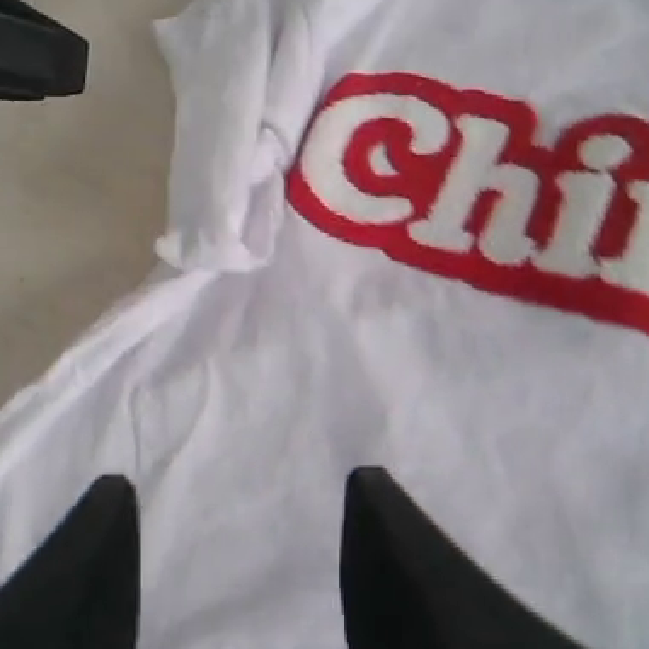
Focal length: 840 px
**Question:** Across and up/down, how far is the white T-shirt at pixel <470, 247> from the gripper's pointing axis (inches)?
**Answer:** Right: 3.8 inches, down: 0.9 inches.

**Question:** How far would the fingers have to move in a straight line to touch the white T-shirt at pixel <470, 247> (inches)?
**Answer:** Approximately 9.6 inches.

